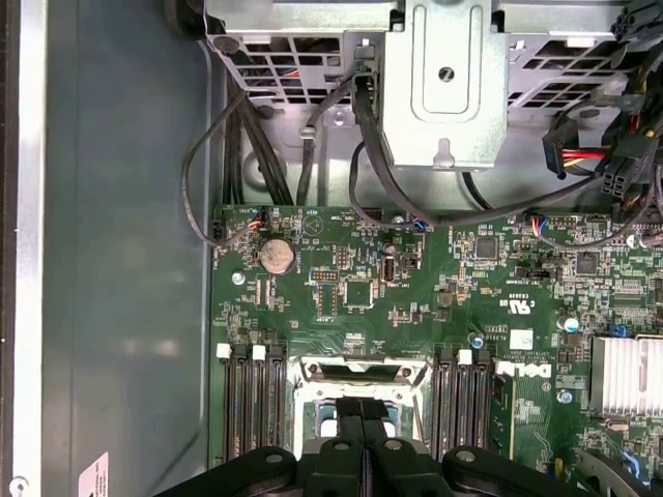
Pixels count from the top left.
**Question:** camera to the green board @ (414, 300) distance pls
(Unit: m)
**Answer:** 0.24 meters

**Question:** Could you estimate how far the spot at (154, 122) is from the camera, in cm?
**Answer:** 18 centimeters

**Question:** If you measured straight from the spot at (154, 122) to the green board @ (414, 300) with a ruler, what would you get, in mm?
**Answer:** 165 millimeters

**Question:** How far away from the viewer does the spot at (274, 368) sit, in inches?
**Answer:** 10 inches

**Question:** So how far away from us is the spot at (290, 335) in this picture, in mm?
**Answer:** 246 millimeters

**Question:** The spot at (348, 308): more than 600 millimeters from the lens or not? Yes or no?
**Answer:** no

